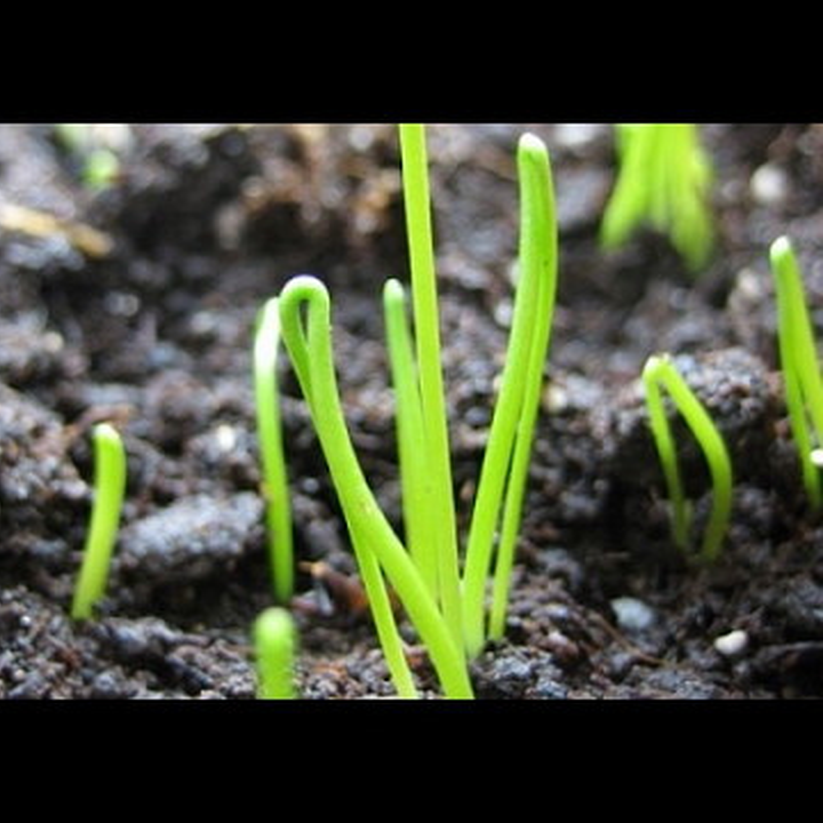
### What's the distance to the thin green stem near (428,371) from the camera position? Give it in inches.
6

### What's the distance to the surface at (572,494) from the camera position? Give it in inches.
7

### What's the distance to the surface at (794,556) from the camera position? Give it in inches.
6

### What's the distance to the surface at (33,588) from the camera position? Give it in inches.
6

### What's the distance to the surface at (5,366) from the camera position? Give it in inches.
7

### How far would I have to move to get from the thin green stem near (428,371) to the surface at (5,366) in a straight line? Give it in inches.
2

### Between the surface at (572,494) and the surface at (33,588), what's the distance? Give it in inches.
2

